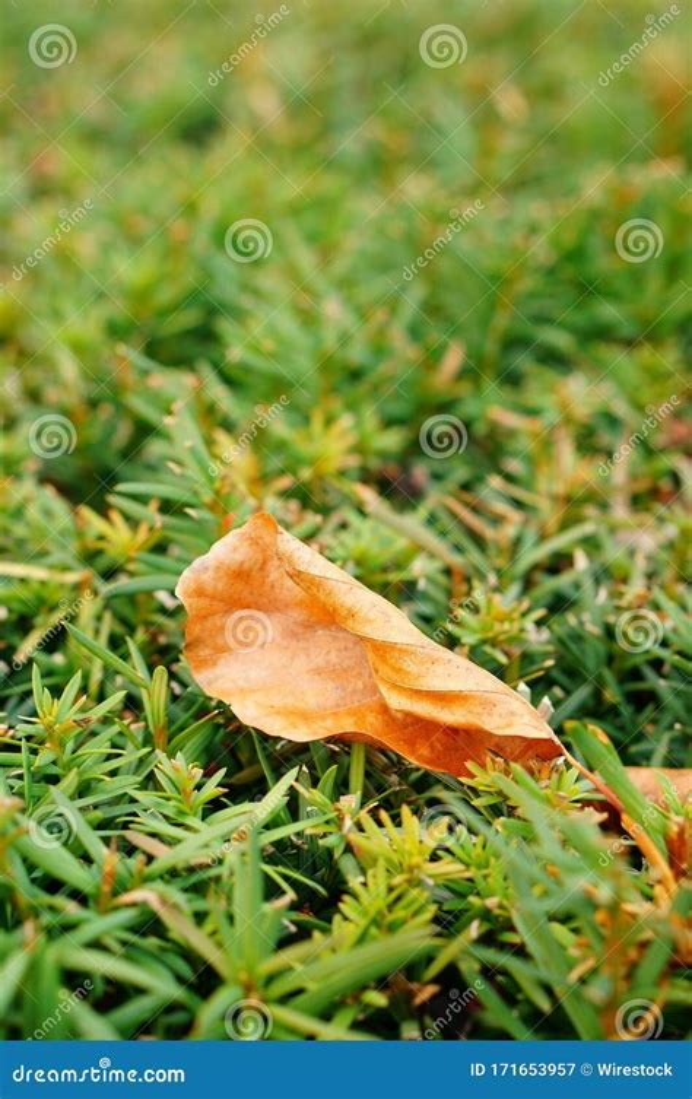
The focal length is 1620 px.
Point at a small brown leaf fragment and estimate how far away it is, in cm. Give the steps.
Position in the image: (340, 658)
Edge pixels: (180, 580), (551, 758)
Size in the image = √((551 − 180)² + (758 − 580)²) = 411 px
True size ≈ 7.0 cm
Distance from the camera = focal length × true size / size in the image = 1620 × 7.0 / 411 = 27.6 cm
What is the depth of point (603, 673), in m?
0.30
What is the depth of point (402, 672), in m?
0.27
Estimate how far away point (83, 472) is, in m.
0.36
